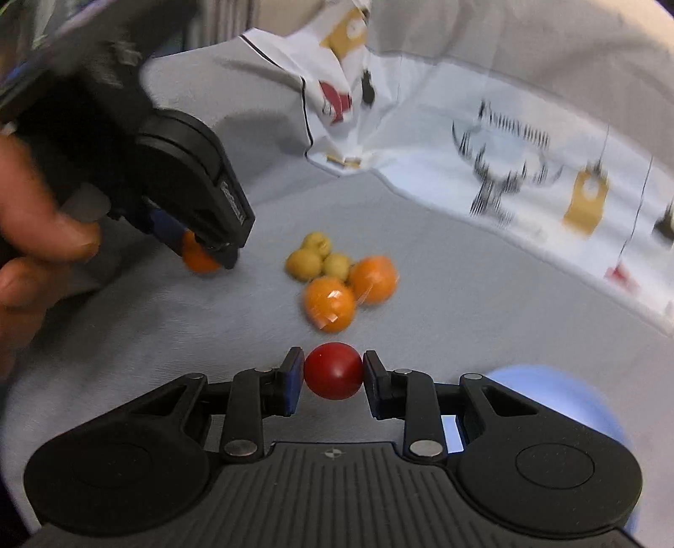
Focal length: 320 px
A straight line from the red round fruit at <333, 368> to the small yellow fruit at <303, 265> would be 14.4 centimeters long.
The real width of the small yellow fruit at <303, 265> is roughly 3.1 centimeters.
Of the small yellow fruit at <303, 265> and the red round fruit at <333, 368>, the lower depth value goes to the red round fruit.
